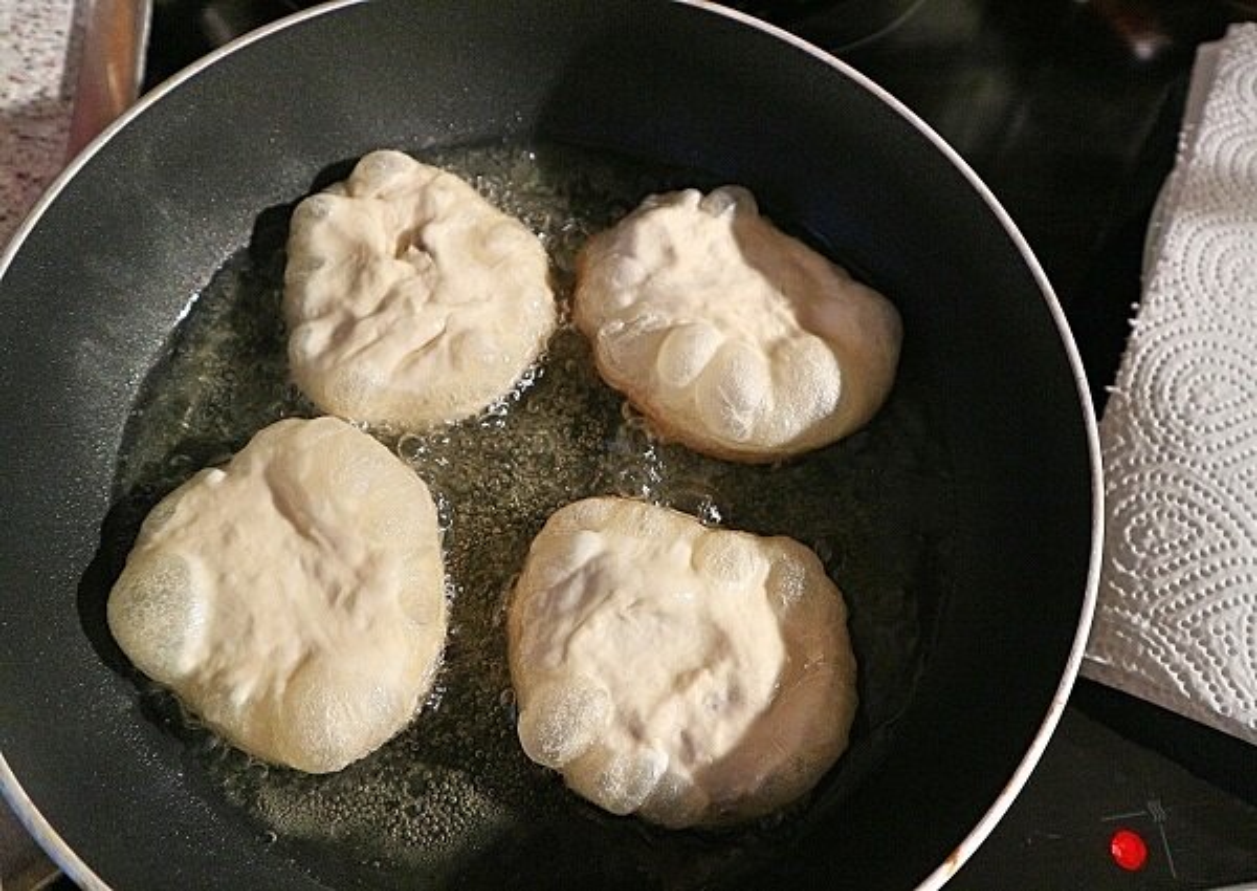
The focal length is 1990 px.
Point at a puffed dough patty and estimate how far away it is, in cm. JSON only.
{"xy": [290, 594], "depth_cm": 51.6}
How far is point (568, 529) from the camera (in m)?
0.53
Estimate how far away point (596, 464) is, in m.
0.55
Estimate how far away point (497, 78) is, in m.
0.59
